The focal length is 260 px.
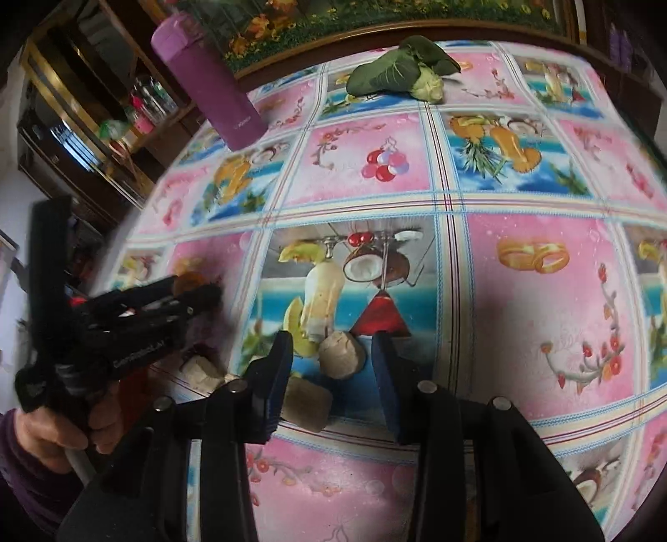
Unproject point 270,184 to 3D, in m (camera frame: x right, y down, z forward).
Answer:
(-0.060, -0.091, 0.242)

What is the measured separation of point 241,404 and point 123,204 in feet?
13.654

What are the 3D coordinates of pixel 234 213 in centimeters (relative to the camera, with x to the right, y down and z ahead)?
(-9.7, -6.2, 24.1)

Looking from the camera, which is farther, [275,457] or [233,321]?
[233,321]

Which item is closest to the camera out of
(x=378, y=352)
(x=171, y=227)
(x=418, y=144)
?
(x=378, y=352)

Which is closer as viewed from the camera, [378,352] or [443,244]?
[378,352]

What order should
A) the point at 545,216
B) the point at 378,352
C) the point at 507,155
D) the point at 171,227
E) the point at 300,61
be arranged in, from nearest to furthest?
the point at 378,352
the point at 545,216
the point at 507,155
the point at 171,227
the point at 300,61

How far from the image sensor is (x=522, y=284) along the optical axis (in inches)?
4.62

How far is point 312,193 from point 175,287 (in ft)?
0.463

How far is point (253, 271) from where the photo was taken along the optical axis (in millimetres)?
194

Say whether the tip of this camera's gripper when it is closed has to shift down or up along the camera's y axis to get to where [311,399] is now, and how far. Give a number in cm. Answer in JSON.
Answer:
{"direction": "down", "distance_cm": 2.4}

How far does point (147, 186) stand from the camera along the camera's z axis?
1633 millimetres

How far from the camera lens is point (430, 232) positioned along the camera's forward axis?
154 mm

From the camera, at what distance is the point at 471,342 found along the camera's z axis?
0.382 feet

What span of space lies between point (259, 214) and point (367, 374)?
167 mm

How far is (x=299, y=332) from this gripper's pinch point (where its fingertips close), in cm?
3.3

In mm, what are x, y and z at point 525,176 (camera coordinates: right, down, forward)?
(151, -77, 146)

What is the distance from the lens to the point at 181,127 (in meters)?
1.056

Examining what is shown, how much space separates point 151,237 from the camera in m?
0.301

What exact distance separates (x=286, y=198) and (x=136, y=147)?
180.4 cm

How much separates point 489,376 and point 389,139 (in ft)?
0.691

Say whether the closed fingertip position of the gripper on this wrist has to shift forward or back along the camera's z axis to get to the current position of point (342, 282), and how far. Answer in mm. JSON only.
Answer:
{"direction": "forward", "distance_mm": 32}

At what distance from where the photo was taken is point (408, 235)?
15.9 cm

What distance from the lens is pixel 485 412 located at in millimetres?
65

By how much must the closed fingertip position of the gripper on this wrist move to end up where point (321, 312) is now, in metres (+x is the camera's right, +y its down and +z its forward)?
(-0.007, -0.013, 0.027)

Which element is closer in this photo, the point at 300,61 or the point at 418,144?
the point at 418,144

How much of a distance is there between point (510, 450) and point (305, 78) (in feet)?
1.573
